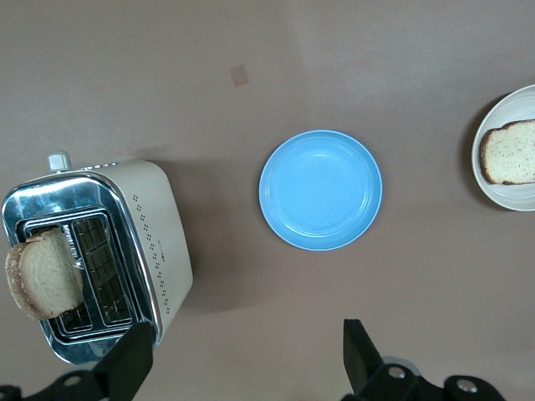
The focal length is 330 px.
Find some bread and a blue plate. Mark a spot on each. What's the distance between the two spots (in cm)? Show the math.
Bread: at (43, 276), depth ≈ 37.0 cm
Blue plate: at (320, 191), depth ≈ 54.3 cm
Offset in the image plane ≈ 36.0 cm
Depth offset = 54.3 − 37.0 = 17.3 cm
Distance = √(offset in the image plane² + depth offset²) = √(36.0² + 17.3²) = 39.9 cm
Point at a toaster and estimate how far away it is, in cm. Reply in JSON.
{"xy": [114, 210], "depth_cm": 37.5}
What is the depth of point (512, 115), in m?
0.51
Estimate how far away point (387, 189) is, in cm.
54.6
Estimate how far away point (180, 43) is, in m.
0.51
